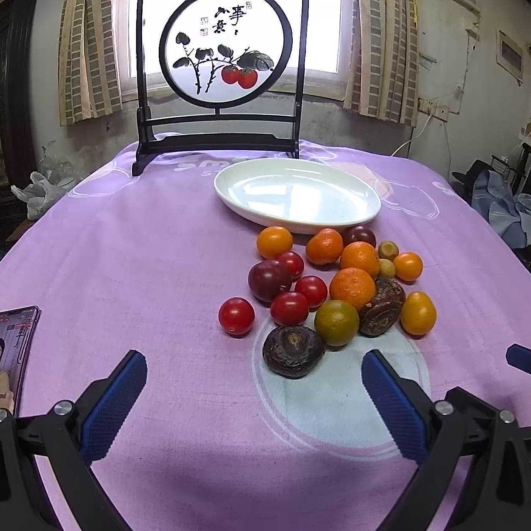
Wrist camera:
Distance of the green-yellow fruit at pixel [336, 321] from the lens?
I'd say 19.4 cm.
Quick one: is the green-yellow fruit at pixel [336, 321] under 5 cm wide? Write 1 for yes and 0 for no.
1
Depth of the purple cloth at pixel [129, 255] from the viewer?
It's about 28.8 cm away.
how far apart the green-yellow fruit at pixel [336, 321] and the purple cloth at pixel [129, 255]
It comes to 24.0 cm.
